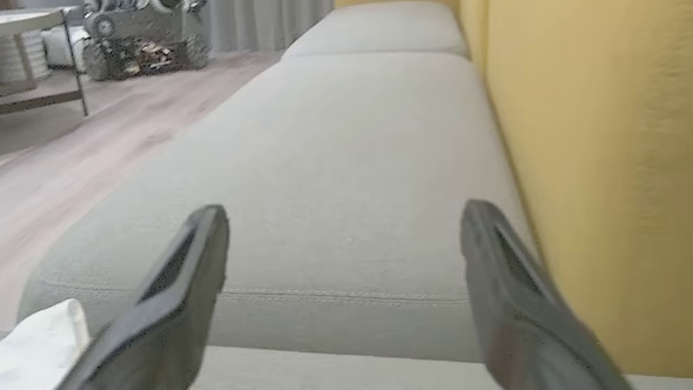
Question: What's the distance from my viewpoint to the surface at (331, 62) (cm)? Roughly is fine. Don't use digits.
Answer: one hundred thirty-eight centimetres

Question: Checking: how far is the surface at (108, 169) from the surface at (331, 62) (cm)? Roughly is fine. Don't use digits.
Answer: eighty-nine centimetres

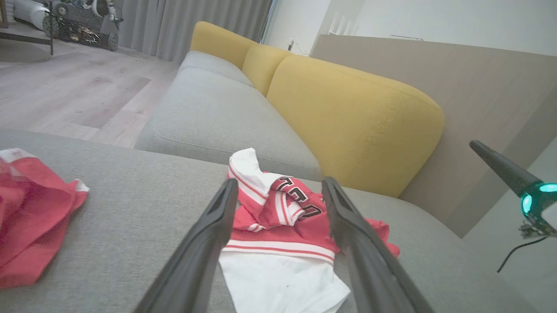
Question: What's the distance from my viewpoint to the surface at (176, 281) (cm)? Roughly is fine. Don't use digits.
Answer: six centimetres

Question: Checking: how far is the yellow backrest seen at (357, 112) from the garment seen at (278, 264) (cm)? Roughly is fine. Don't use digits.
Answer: sixty centimetres

